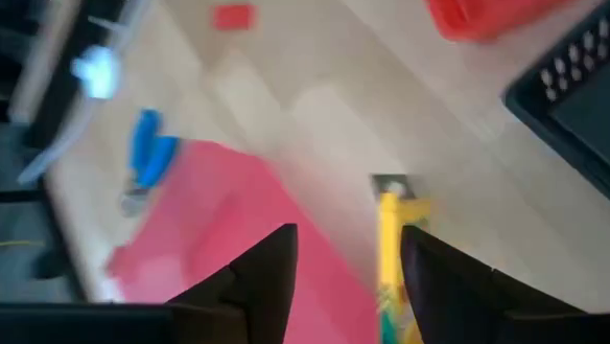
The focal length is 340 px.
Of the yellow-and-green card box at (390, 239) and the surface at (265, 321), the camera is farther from the yellow-and-green card box at (390, 239).
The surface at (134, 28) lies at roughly 42.7 centimeters from the camera.
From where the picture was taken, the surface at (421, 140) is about 22.6 centimeters away.
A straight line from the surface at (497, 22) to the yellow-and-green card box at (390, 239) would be 11.5 centimeters long.
